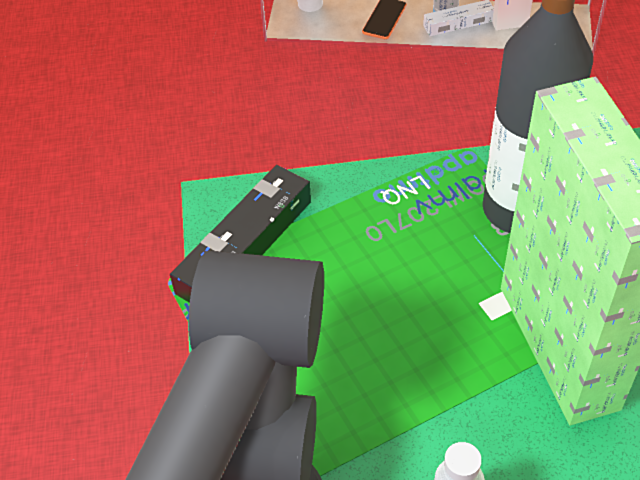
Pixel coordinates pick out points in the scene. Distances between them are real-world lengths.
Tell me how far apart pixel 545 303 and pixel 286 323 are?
0.332 meters

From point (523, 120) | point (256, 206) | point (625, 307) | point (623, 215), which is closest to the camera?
point (623, 215)

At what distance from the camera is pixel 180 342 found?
6.711 feet

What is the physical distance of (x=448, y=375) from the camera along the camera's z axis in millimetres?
1023

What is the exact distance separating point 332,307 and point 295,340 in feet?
1.123

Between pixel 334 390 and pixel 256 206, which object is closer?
pixel 334 390

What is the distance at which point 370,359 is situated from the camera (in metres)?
1.039

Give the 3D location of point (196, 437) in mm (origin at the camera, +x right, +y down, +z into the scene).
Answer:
(-92, 147, 733)

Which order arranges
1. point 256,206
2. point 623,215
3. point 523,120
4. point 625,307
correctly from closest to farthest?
point 623,215, point 625,307, point 523,120, point 256,206

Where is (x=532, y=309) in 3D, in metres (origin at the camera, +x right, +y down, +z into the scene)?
(0.216, 0.071, 1.003)

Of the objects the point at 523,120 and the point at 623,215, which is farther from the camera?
the point at 523,120

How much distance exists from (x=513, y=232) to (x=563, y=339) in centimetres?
12.5

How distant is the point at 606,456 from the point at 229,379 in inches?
16.77

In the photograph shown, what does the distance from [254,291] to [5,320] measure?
149.4cm

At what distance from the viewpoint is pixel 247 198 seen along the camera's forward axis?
113.2 centimetres

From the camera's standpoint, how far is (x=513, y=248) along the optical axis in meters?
1.013

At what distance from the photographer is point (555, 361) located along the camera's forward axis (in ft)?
3.200

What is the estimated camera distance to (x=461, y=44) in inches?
101.08

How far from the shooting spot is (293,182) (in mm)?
1144

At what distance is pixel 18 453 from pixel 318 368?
1081 mm

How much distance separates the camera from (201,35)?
2.646 metres

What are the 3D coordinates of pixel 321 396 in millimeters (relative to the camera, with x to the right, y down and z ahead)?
(2, 161, 1014)

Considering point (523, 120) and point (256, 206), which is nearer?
point (523, 120)
